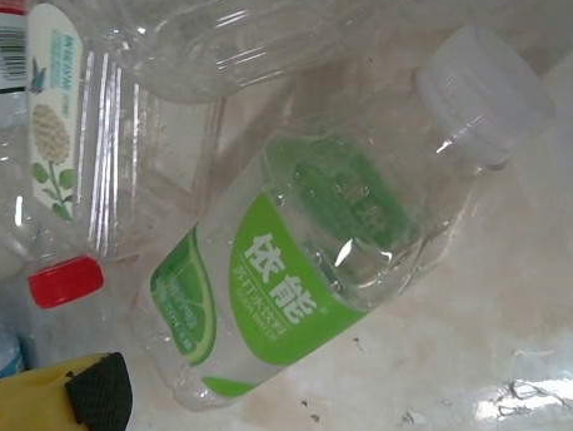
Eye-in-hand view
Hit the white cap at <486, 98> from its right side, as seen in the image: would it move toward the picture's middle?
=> Yes.
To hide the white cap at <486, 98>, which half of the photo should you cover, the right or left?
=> Right.
